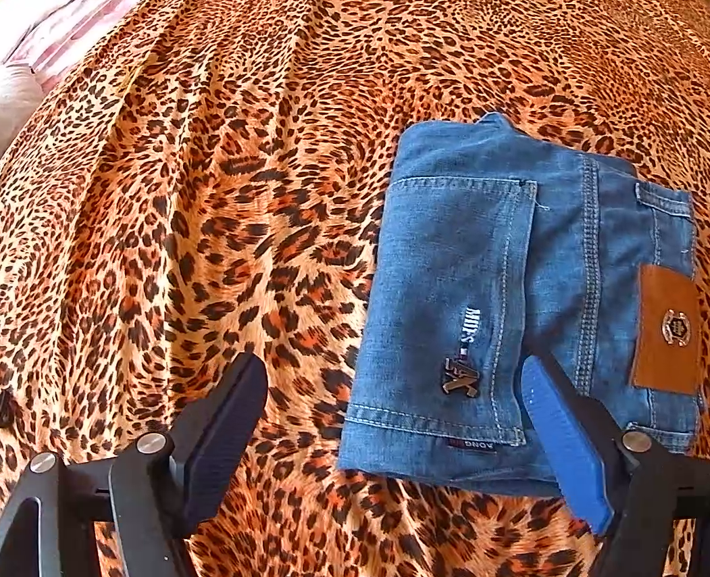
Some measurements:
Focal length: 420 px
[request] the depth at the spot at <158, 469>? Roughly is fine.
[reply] about 3 inches
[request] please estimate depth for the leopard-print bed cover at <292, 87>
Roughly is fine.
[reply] about 14 inches
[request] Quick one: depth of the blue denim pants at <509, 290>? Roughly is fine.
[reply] about 8 inches
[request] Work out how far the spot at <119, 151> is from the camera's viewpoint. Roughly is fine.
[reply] about 12 inches
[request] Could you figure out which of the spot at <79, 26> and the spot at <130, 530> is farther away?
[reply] the spot at <79, 26>
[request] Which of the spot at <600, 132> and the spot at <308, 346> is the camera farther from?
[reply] the spot at <600, 132>
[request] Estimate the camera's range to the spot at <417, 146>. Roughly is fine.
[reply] about 11 inches
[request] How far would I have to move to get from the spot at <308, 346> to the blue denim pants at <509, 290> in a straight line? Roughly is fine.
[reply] about 5 inches
